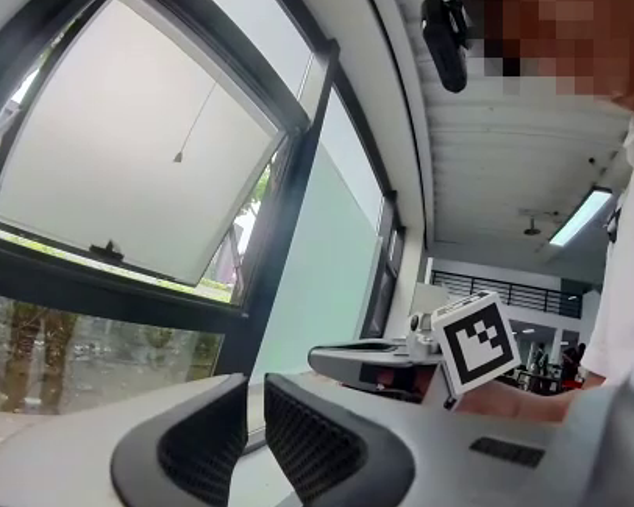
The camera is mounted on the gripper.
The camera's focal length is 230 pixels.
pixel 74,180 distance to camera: 0.4 m.
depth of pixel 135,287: 0.4 m.
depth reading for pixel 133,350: 0.6 m.
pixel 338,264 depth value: 1.6 m.
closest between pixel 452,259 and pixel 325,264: Pixel 325,264.
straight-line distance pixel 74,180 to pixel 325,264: 1.3 m.
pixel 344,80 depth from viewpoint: 1.4 m.
